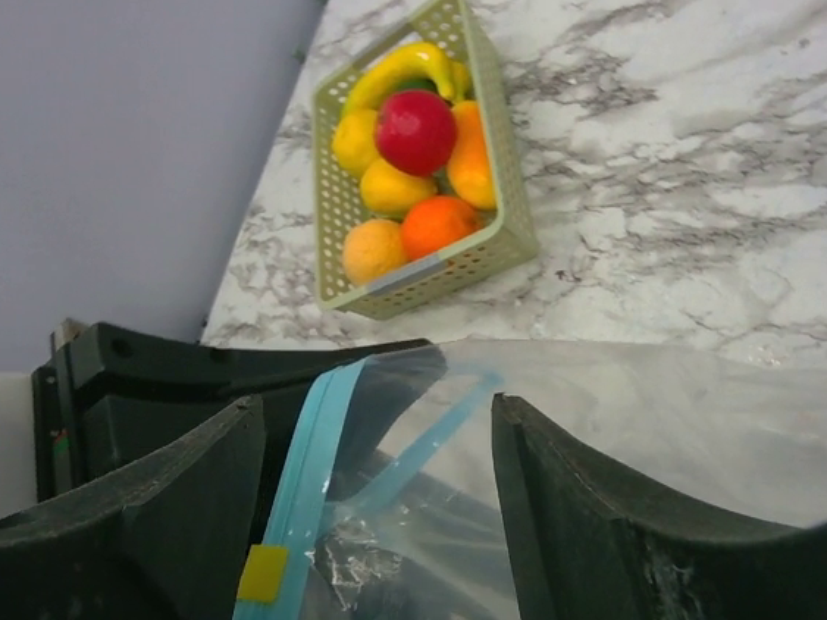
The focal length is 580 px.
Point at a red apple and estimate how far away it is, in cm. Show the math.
Pixel: (416, 130)
Edges: (405, 173), (426, 92)
Apparent span = √((426 - 405)² + (173 - 92)²) = 84 px
Actual span ≈ 7.3 cm
Depth = focal length × actual span / apparent span = 580 × 7.3 / 84 = 50.4 cm
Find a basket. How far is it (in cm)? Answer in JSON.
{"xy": [504, 244], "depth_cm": 49.0}
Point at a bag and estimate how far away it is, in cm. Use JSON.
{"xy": [785, 460], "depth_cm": 36.9}
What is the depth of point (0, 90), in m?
0.649
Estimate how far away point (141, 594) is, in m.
0.078
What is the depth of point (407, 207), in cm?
58.6
